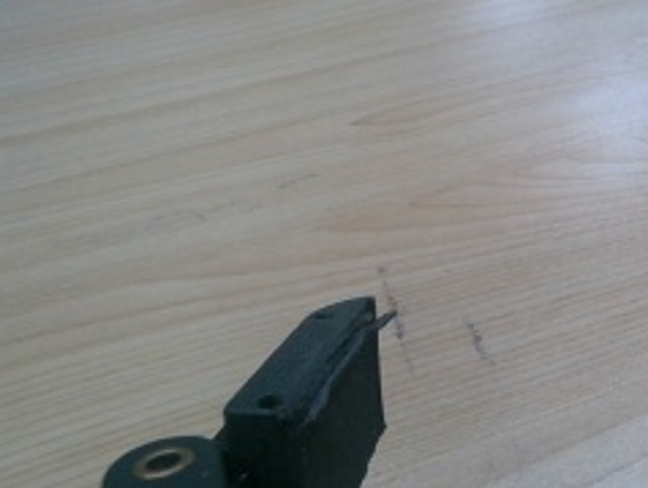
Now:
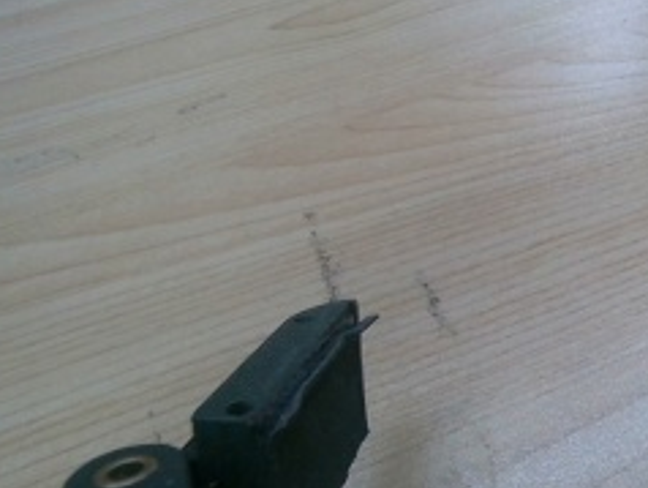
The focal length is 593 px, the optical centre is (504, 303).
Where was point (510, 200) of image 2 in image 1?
[538, 265]
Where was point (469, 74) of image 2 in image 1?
[508, 167]
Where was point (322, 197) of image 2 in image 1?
[392, 256]
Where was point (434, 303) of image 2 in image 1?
[477, 341]
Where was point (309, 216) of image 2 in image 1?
[381, 270]
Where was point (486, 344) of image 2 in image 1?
[516, 372]
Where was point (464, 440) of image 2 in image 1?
[498, 442]
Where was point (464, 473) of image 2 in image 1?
[498, 466]
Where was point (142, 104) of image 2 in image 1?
[252, 179]
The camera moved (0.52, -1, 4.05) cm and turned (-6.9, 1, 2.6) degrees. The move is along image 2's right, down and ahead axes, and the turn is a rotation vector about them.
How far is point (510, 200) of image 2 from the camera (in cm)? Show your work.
Same point in image 1: (538, 265)
Lens distortion: small
Without the rotation = (538, 265) rotated by (6.9, -1, -2.6) degrees = (525, 191)
Parallax in x = 525 - 510 = 15 px
Pixels from centre = 525 - 504 = 21 px
Depth = (focal length · move right - pixels from centre · move ahead) / parallax = (593 · 0.52 - 21 · 4.05) / 15 = (308.36 - 85.05) / 15 = 223.31 / 15 = 14.9 cm
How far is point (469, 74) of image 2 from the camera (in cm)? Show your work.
Same point in image 1: (508, 167)
Lens distortion: small
Without the rotation = (508, 167) rotated by (6.9, -1, -2.6) degrees = (490, 90)
Parallax in x = 490 - 469 = 21 px
Pixels from centre = 490 - 504 = -14 px
Depth = (focal length · move right - pixels from centre · move ahead) / parallax = (593 · 0.52 - (-14) · 4.05) / 21 = (308.36 - (-56.7)) / 21 = 365.06 / 21 = 17.4 cm
